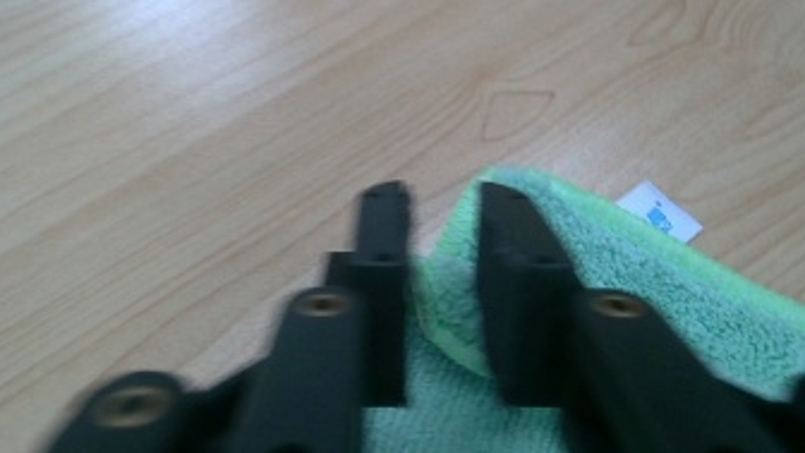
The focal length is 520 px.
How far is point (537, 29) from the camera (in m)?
0.179
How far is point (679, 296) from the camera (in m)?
0.103
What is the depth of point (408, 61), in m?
0.169
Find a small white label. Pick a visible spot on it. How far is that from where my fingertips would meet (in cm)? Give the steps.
Where the fingertips would meet: pixel (454, 264), depth ≈ 11.2 cm
Small white label: pixel (645, 202), depth ≈ 14.7 cm
Ahead = object depth − fingertip depth = 14.7 − 11.2 = 3.5 cm
Right of the fingertips ≈ 5.8 cm
Down from the fingertips ≈ -1.6 cm
Distance = √(ahead² + right² + down²) = √(3.5² + 5.8² + (-1.6)²) = 7.0 cm
